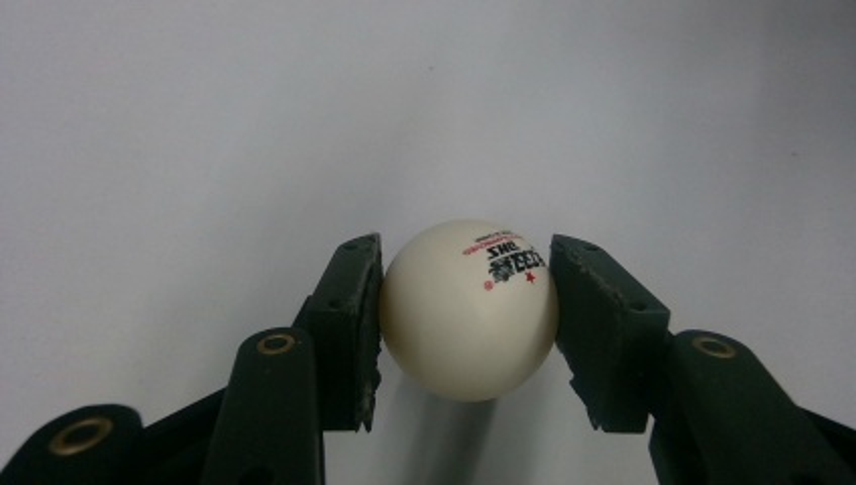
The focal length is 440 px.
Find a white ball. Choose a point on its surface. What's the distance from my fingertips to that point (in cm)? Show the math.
Where the fingertips would meet: pixel (465, 271), depth ~ 11.4 cm
White ball: pixel (467, 289), depth ~ 7.1 cm
Ahead = object depth - fingertip depth = 7.1 - 11.4 = -4.3 cm
Right of the fingertips ~ -0.3 cm
Down from the fingertips ~ 0.0 cm
Straight-line distance = sqrt(ahead**2 + right**2 + down**2) = sqrt((-4.3)**2 + (-0.3)**2 + 0.0**2) = 4.3 cm
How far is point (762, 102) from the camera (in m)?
0.16
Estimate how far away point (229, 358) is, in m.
0.14
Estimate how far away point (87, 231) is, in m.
0.15
